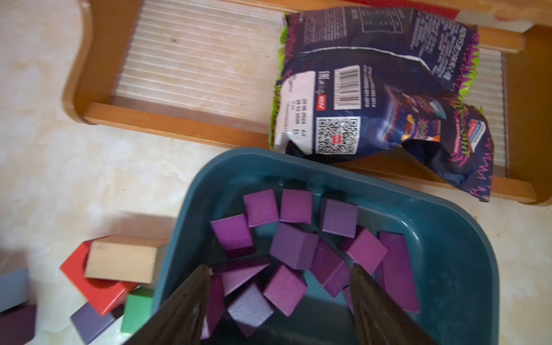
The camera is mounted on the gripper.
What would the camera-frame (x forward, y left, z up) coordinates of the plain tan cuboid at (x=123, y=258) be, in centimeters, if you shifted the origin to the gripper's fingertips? (7.9, 13.9, -2.7)
